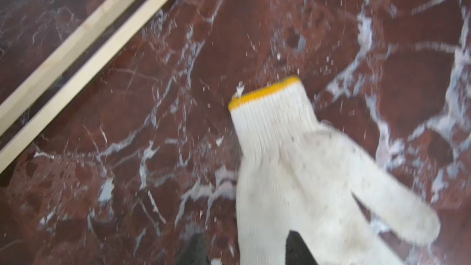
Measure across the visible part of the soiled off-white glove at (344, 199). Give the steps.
Real span: about 13.9 cm
Edges: (236, 204), (417, 196)
Apparent span = sqrt((417 - 236)^2 + (204 - 196)^2) = 181 px
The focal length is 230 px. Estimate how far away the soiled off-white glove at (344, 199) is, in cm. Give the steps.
Depth = focal length * real span / apparent span = 230 * 13.9 / 181 = 17.7 cm
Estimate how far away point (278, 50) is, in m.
0.234
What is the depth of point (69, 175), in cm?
23.6
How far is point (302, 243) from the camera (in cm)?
8.5
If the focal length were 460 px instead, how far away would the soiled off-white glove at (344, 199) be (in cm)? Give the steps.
Depth = focal length * real span / apparent span = 460 * 13.9 / 181 = 35.3 cm
